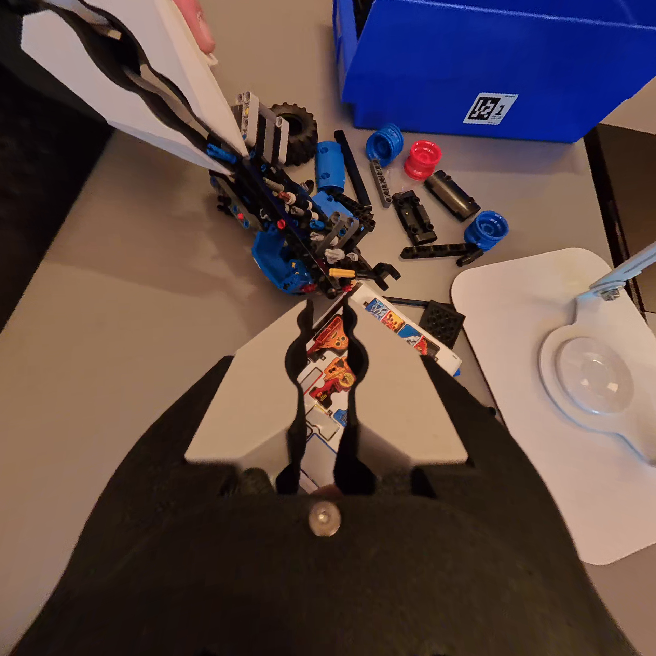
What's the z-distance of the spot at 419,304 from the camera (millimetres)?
234 mm
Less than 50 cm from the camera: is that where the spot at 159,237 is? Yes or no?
yes
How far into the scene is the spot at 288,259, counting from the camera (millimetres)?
176 mm
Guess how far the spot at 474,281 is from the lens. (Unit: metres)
0.246 m
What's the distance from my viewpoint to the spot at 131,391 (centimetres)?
19.3 cm
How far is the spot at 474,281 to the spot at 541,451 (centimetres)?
14.2 cm
